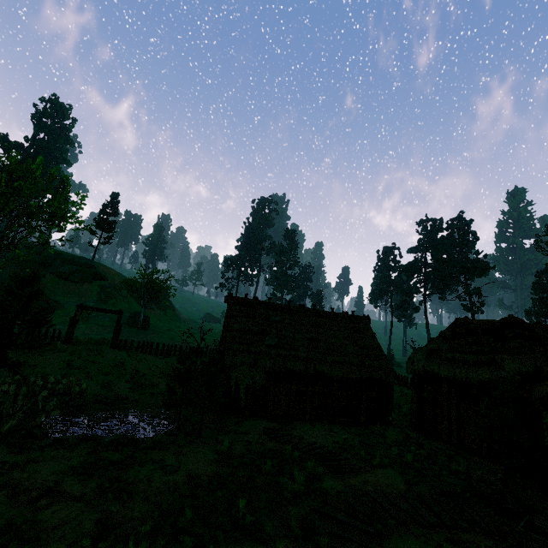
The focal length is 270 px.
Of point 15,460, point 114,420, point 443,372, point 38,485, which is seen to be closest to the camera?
point 38,485

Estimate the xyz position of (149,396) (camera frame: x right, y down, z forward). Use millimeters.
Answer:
(-8639, 8461, 19000)

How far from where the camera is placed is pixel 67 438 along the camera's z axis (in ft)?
33.1

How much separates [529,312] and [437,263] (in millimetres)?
22538

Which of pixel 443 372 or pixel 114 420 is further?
pixel 114 420

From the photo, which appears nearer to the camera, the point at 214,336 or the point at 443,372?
the point at 443,372

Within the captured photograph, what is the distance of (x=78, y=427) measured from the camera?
13367 mm

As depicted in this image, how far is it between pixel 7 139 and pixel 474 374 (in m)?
93.9

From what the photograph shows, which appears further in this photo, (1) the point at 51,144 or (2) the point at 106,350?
(1) the point at 51,144

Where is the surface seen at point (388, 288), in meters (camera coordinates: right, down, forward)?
(30.14, 3.95, 72.25)

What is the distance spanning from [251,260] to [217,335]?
21041 millimetres

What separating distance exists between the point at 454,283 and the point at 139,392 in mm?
68032

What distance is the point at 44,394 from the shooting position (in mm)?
14086

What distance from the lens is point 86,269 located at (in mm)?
51312

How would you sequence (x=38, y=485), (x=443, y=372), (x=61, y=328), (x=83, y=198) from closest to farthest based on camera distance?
(x=38, y=485), (x=443, y=372), (x=83, y=198), (x=61, y=328)

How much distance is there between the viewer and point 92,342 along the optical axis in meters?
27.8

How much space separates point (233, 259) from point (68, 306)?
117ft

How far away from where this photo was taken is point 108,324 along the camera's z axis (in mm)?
41812

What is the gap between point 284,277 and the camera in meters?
73.1

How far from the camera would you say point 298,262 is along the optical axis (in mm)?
79000

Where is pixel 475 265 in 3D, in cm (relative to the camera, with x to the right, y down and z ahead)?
(4204, -187, 5712)

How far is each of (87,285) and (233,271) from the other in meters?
34.1

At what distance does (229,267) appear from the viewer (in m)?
72.1
